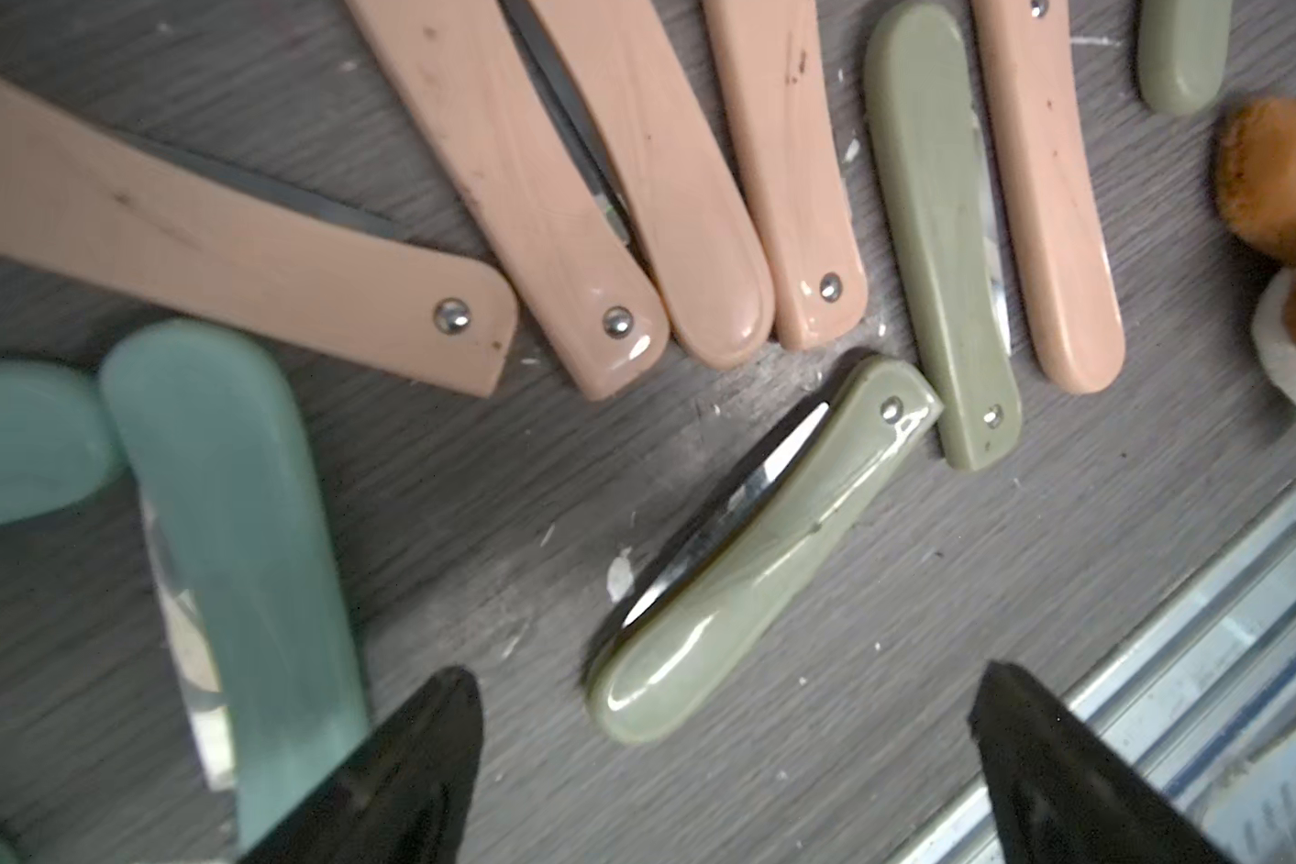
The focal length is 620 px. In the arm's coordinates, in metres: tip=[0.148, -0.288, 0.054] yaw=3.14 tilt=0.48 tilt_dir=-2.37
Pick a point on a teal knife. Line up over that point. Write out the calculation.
Teal knife: pixel (230, 512)
Where the gripper would land: (651, 582)
Offset right in the image ≈ -0.070 m
Offset up in the image ≈ 0.027 m
Image right, in the arm's axes = (cos(yaw), sin(yaw)) = (cos(3.14), sin(3.14)) = (-1.000, 0.002)
Image up, in the arm's axes = (-sin(yaw), cos(yaw)) = (-0.002, -1.000)
Move = offset right * image right + offset up * image up = -0.070 * (-1.000, 0.002) + 0.027 * (-0.002, -1.000) = (0.070, -0.027) m
Target = tip + move = (0.148, -0.288) + (0.070, -0.027) = (0.218, -0.315) m
Distance to move = sqrt(0.070^2 + (-0.027)^2) = 0.075 m
Lined up before moving (within 0.02 m)? 0.075 >= 0.02, so no
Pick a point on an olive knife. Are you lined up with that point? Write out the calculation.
Olive knife: pixel (764, 551)
Where the gripper would land: (651, 582)
Offset right in the image ≈ 0.024 m
Offset up in the image ≈ 0.005 m
Image right, in the arm's axes = (cos(yaw), sin(yaw)) = (cos(3.14), sin(3.14)) = (-1.000, 0.002)
Image up, in the arm's axes = (-sin(yaw), cos(yaw)) = (-0.002, -1.000)
Move = offset right * image right + offset up * image up = 0.024 * (-1.000, 0.002) + 0.005 * (-0.002, -1.000) = (-0.024, -0.005) m
Target = tip + move = (0.148, -0.288) + (-0.024, -0.005) = (0.124, -0.293) m
Distance to move = sqrt((-0.024)^2 + (-0.005)^2) = 0.025 m
Lined up (within 0.02 m)? 0.025 >= 0.02, so no
